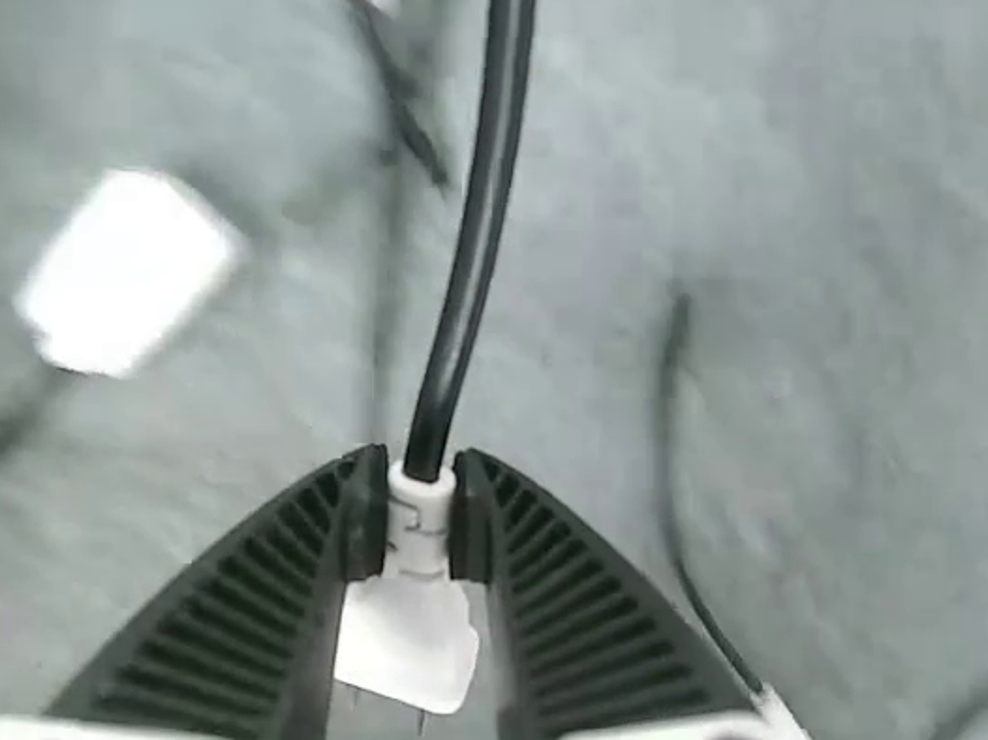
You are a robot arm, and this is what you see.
How long does the white plug at (143, 252) measure from end to end (metres)? A rough figure will do. Digits only.

0.06

I'd like to know the width of the white plug at (143, 252). [metres] A rough figure will do. Digits only.

0.04

How far is the white plug at (143, 252) from me, looking through this camera (metres)? A rough figure will do. Digits only.

0.24

